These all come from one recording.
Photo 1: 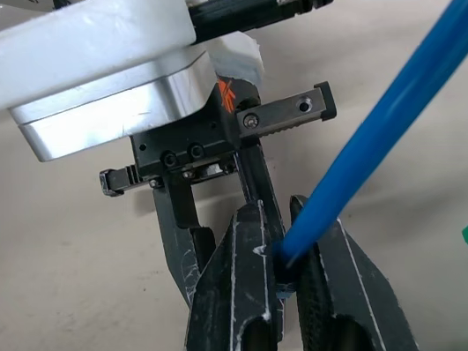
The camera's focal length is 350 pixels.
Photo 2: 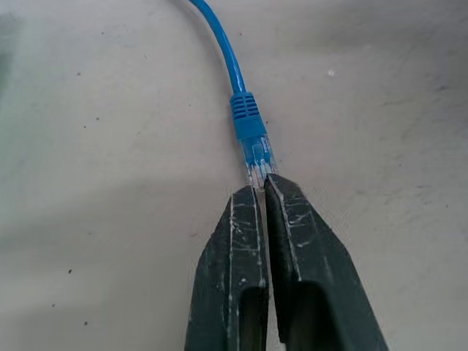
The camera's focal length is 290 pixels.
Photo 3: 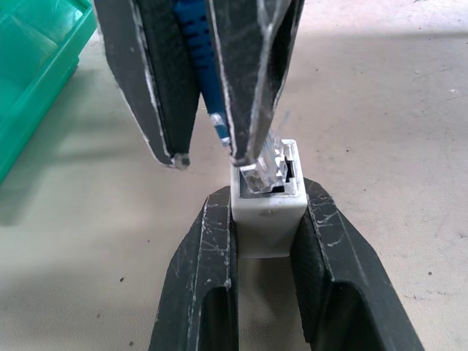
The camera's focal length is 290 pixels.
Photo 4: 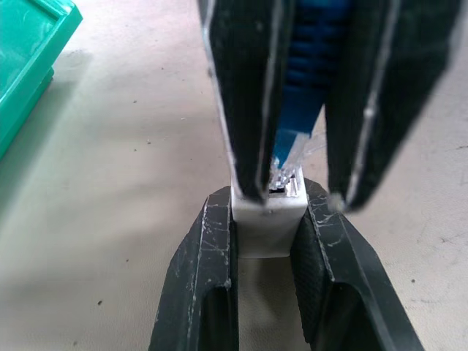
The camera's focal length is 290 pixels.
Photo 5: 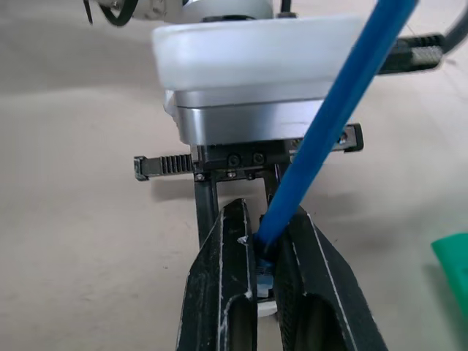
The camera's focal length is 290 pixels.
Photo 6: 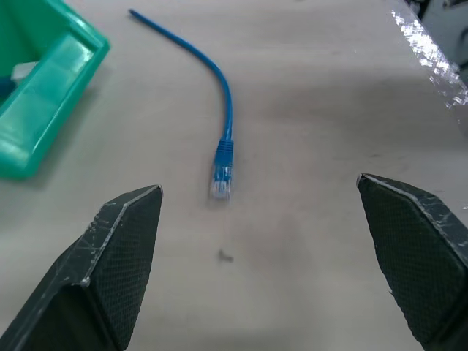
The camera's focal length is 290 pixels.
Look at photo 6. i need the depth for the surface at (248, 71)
about 22.9cm
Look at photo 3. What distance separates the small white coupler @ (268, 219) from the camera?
about 7.2cm
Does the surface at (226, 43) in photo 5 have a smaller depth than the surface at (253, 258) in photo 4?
yes
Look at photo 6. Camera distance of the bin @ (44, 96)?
about 16.8cm
